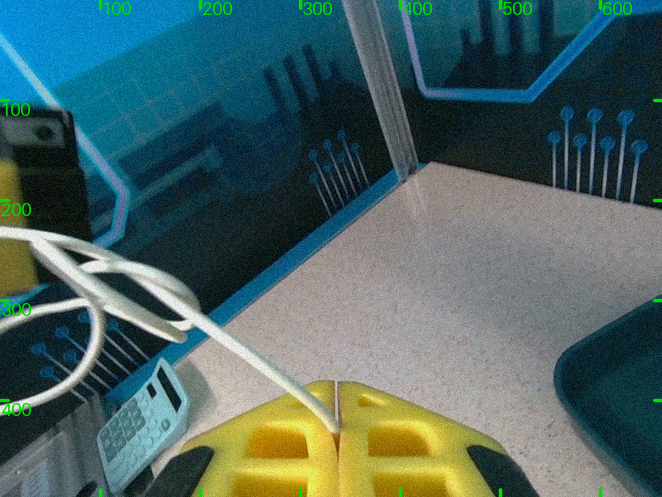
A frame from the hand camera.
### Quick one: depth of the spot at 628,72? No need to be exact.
19 inches

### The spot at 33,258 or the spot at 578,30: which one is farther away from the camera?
The spot at 578,30

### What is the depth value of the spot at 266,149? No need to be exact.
27 inches

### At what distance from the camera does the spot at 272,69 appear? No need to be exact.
26 inches

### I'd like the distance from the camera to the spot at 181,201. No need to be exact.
25 inches

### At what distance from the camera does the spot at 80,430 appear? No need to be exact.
24 inches

